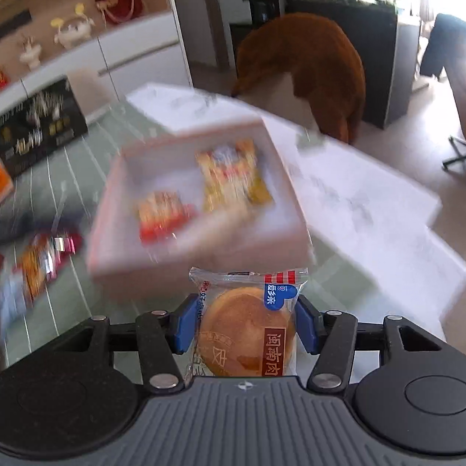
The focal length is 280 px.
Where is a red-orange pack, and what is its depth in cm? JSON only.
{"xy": [162, 216], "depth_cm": 30.9}
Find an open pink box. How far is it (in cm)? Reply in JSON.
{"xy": [278, 240], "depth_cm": 21.6}
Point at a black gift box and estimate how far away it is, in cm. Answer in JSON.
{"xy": [38, 129], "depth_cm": 46.1}
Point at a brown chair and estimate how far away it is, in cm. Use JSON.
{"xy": [304, 70], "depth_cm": 76.3}
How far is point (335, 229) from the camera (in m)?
0.29
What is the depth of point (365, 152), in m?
1.61
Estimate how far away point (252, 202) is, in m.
0.31
